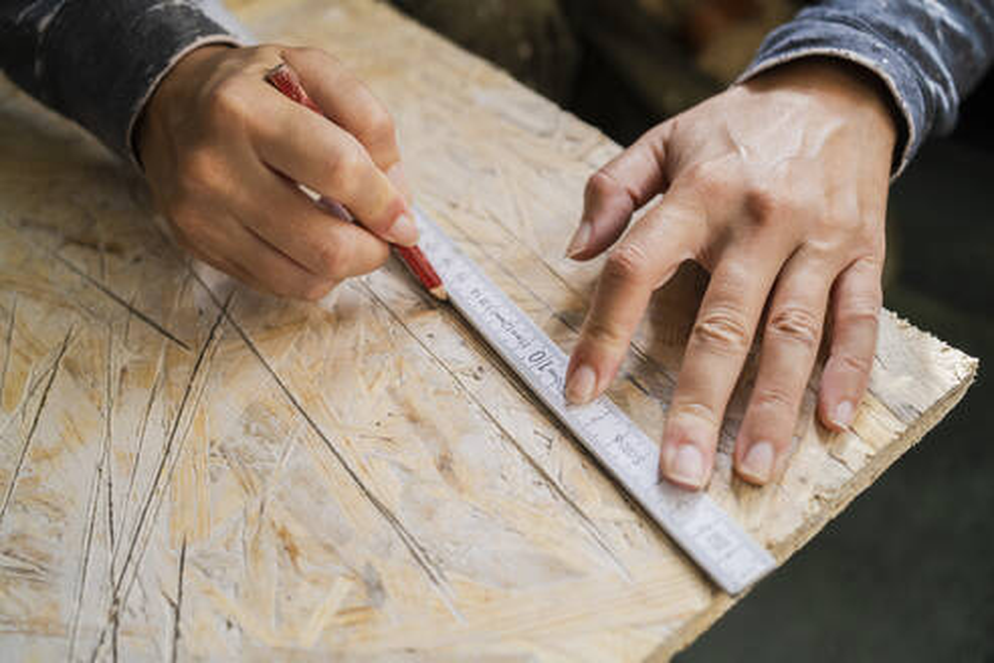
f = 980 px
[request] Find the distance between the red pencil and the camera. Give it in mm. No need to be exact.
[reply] 395 millimeters
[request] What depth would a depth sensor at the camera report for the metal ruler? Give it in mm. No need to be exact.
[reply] 353 millimeters
